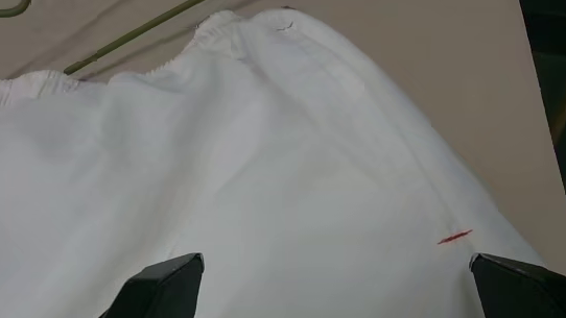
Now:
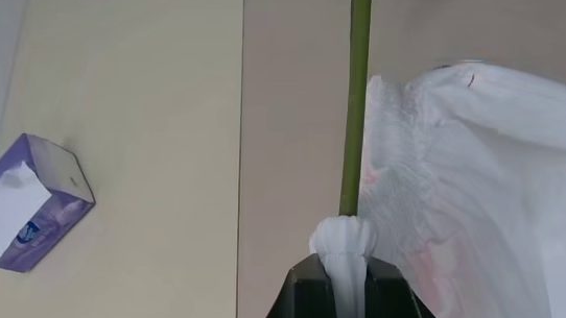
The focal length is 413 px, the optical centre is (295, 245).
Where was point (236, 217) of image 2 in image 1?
out of view
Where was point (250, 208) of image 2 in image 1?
out of view
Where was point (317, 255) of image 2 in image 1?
moved
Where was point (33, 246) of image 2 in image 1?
out of view
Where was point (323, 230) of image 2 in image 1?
moved
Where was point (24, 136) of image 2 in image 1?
out of view
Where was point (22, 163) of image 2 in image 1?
out of view
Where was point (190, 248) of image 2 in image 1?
out of view
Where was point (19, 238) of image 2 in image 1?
out of view
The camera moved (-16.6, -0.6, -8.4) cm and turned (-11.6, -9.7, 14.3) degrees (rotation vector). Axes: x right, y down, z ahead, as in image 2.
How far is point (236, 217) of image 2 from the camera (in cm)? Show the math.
Same point in image 1: out of view, so can't triangulate
Depth ~ 34.9 cm
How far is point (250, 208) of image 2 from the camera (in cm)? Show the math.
Same point in image 1: out of view, so can't triangulate
Depth ~ 34.7 cm
